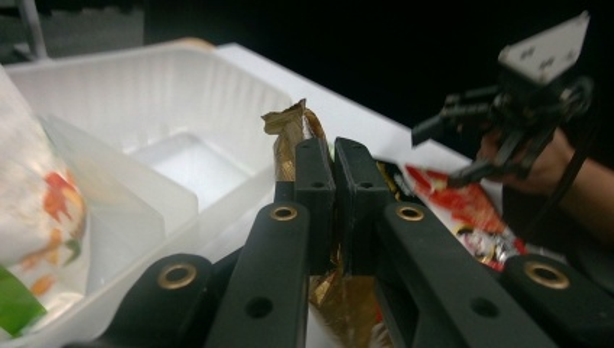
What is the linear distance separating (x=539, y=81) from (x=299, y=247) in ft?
1.03

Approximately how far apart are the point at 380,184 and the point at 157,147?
0.29m

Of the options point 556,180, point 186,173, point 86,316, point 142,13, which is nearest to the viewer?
point 86,316

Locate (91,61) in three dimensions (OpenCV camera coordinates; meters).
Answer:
(-0.157, -0.082, 0.227)

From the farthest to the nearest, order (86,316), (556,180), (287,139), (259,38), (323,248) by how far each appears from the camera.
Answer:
(259,38)
(556,180)
(86,316)
(287,139)
(323,248)

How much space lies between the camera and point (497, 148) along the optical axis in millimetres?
328

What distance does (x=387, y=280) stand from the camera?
79 millimetres

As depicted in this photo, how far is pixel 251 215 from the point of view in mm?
285

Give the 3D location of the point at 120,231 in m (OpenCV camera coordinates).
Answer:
(-0.129, 0.039, 0.217)

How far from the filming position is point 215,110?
319 mm

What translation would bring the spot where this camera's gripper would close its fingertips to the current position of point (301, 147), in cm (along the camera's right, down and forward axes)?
(-1.2, -1.2, 0.0)

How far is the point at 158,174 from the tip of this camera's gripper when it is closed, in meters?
0.14

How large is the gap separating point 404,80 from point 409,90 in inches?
1.43

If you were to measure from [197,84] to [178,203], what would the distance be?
156 millimetres

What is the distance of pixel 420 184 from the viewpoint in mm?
351

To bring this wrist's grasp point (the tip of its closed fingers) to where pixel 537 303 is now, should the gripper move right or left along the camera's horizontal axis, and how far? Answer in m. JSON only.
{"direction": "right", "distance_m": 0.030}

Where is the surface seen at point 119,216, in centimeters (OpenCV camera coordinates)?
(-12.6, 2.9, 21.0)

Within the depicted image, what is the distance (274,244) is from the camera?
0.07 m

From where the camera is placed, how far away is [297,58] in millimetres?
1200

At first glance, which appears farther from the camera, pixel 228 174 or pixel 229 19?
pixel 229 19

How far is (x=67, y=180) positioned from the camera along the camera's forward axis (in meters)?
0.18

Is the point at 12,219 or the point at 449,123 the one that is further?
the point at 449,123

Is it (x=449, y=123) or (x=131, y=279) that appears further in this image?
(x=449, y=123)

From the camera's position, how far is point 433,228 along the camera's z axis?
0.07 meters

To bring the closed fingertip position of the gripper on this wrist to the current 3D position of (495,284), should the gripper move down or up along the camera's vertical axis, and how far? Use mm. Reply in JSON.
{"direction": "down", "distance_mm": 17}

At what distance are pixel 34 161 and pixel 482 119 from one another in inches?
14.96

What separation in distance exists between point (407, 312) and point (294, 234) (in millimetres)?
31
